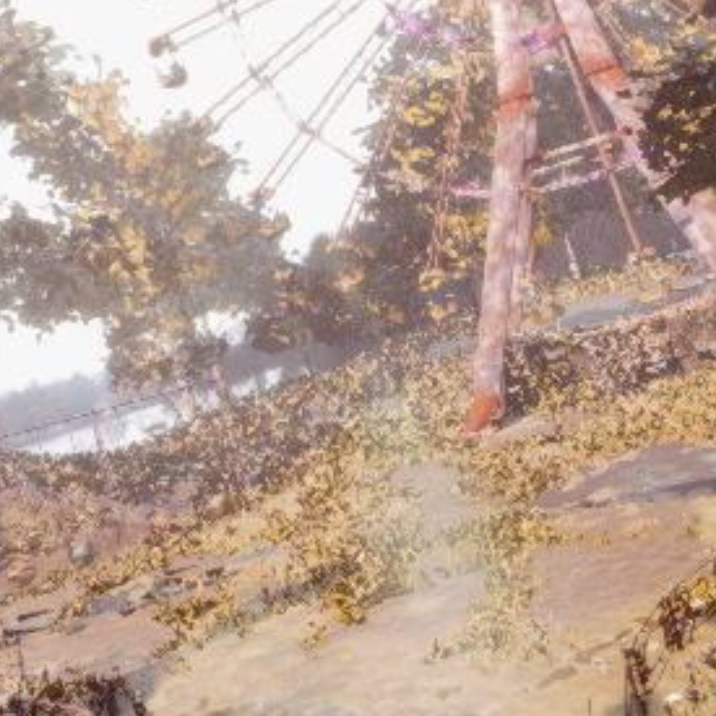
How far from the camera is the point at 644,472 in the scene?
26942 millimetres

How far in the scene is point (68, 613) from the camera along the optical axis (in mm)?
26562

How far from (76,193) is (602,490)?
2486 inches

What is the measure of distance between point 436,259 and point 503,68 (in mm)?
10972

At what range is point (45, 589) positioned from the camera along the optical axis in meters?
31.6

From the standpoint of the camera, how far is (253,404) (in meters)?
75.3

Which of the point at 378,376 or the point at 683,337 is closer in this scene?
the point at 683,337

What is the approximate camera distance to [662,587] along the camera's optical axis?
53.0ft

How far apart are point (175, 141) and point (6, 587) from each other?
167 feet

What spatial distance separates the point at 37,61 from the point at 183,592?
41.6 meters

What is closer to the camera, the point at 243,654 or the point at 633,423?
the point at 243,654

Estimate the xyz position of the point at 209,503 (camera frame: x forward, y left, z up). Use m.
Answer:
(39.31, 6.94, -6.74)

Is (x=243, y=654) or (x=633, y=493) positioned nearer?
(x=243, y=654)

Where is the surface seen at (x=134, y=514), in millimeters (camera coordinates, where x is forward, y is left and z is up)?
(42628, 11349, -7828)

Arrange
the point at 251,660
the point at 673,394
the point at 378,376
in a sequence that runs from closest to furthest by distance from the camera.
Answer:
the point at 251,660, the point at 673,394, the point at 378,376

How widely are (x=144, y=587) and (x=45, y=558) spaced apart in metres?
13.7

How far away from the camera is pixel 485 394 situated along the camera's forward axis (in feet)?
133

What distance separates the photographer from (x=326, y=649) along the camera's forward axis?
17577 mm

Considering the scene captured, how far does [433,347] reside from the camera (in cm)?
7849

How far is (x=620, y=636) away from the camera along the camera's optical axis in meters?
14.5

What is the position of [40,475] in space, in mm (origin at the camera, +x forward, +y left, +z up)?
(44648, 16885, -6136)

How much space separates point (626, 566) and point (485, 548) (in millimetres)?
3780

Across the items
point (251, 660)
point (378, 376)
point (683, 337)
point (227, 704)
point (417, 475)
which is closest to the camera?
point (227, 704)
